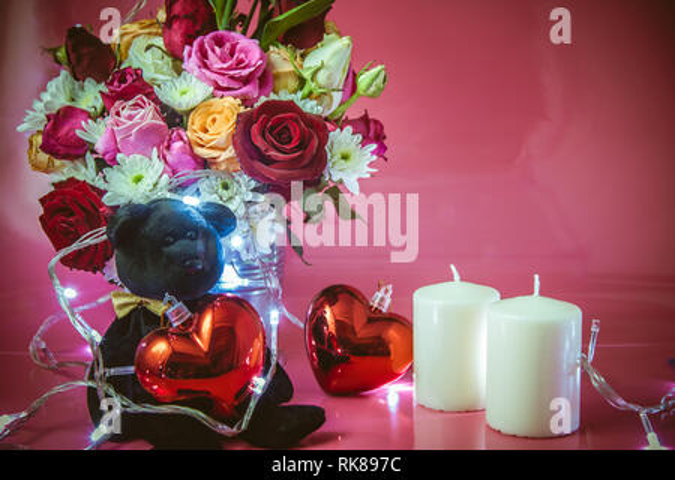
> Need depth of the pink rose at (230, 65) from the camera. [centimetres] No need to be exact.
73 centimetres
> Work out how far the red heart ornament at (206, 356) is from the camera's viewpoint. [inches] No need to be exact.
27 inches
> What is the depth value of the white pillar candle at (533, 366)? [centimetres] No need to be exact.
68 centimetres
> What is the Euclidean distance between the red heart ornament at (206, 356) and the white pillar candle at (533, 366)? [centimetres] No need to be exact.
19 centimetres
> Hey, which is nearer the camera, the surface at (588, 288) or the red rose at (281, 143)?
the red rose at (281, 143)
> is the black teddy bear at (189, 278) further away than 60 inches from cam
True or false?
false
